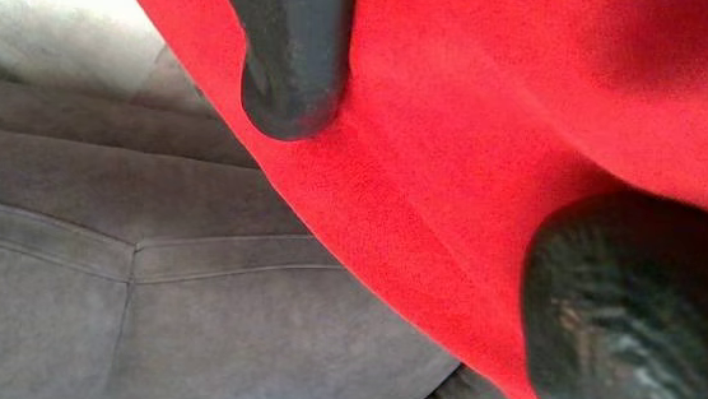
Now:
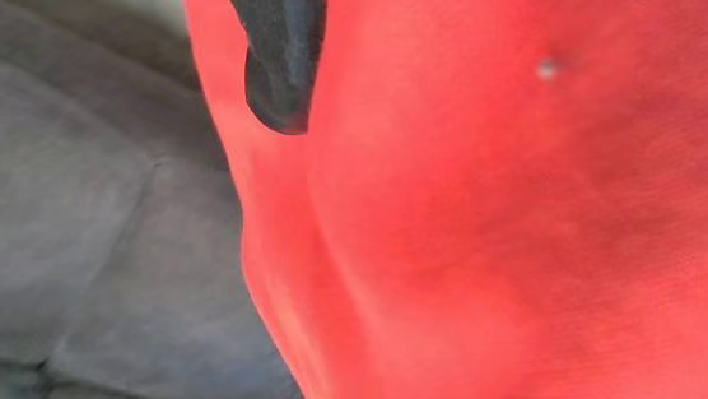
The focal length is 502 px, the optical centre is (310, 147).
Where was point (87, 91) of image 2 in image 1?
[35, 193]
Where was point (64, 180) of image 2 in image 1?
[36, 300]
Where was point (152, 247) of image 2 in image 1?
[156, 340]
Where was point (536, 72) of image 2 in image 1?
out of view
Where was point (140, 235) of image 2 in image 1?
[139, 331]
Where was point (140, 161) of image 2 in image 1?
[116, 253]
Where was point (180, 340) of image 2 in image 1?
out of view
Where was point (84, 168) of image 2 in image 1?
[56, 281]
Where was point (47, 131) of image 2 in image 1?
[2, 253]
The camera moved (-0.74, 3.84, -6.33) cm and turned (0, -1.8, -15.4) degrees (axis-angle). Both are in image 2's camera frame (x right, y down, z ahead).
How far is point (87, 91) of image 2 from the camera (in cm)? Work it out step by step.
Match in image 1: (35, 193)
Lens distortion: small
Corrected for the turn = (35, 193) rotated by (0, 1.8, 15.4) degrees = (53, 121)
Shift in x = 53 - 87 = -34 px
Pixels from centre = 53 - 310 = -257 px
Depth = (focal length * move right - pixels from centre * move ahead) / shift = (502 * (-0.74) - (-257) * (-6.33)) / (-34) = (-371.48 - 1626.81) / (-34) = -1998.29 / (-34) = 58.8 cm
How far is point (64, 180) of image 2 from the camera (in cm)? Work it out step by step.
Match in image 1: (36, 300)
Lens distortion: small
Corrected for the turn = (36, 300) rotated by (0, 1.8, 15.4) degrees = (26, 223)
Shift in y = 223 - 180 = 43 px
Pixels from centre = 223 - 147 = 76 px
Depth = (focal length * move down - pixels from centre * move ahead) / shift = (502 * 3.84 - 76 * (-6.33)) / 43 = (1927.68 - (-481.08)) / 43 = 2408.76 / 43 = 56.0 cm
